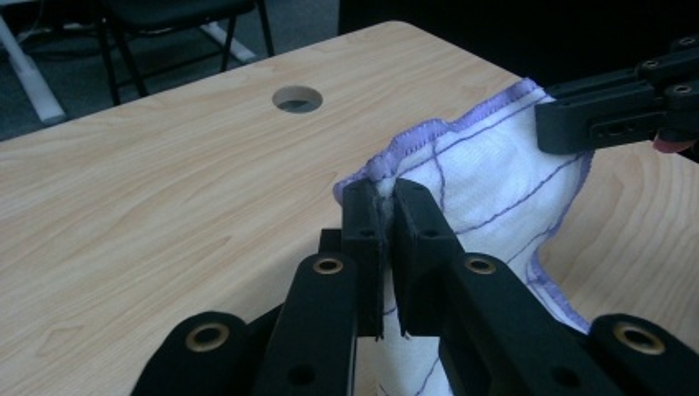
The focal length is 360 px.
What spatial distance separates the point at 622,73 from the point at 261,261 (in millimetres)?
212

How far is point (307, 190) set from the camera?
27.6 centimetres

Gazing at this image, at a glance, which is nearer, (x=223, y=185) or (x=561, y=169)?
(x=561, y=169)

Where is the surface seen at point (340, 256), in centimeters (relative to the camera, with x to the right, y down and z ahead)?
(-0.2, 1.2, 7.5)

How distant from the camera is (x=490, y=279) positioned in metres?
0.066

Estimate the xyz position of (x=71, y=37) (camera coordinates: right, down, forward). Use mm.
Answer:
(-1233, -715, 1575)

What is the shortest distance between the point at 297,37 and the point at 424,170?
5.924 ft

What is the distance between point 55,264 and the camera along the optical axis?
0.215 metres

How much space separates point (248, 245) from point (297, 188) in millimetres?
61

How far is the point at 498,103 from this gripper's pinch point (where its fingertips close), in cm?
8.1

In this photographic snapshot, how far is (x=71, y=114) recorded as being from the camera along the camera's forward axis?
122.7cm

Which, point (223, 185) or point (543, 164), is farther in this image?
point (223, 185)

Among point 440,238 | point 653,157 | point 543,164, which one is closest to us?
point 440,238

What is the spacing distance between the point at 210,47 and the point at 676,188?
1.751 metres

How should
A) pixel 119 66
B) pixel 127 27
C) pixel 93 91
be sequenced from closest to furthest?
pixel 127 27 < pixel 93 91 < pixel 119 66

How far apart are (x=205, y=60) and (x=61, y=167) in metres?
1.446

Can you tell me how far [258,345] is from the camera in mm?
62

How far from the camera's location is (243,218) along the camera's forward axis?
25.1cm

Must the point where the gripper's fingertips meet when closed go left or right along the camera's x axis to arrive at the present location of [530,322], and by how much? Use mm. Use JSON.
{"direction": "right", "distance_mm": 18}

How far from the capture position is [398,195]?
0.094 metres

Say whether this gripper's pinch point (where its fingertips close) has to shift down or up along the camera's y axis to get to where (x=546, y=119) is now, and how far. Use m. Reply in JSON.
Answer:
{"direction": "up", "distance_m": 0.040}

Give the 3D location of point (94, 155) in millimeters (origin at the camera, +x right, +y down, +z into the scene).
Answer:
(-201, -33, 280)

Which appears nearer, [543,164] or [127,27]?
[543,164]

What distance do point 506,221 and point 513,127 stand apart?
0.044m

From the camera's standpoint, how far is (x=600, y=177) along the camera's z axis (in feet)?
1.047

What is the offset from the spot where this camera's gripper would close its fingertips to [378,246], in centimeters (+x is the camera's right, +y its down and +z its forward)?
(-0.3, 0.3, -3.6)

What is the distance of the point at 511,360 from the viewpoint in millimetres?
48
